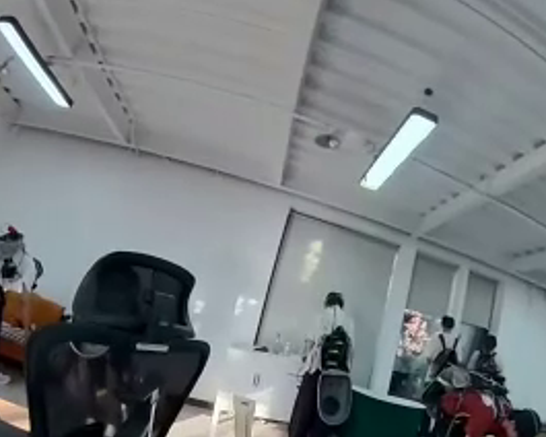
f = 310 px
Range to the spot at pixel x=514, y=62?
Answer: About 4.9 ft
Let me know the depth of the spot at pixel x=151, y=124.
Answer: About 12.6 ft
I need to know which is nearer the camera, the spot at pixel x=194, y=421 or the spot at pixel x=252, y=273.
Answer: The spot at pixel x=194, y=421
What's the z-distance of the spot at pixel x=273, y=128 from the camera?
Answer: About 10.5 ft
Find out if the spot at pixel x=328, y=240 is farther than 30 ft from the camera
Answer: No
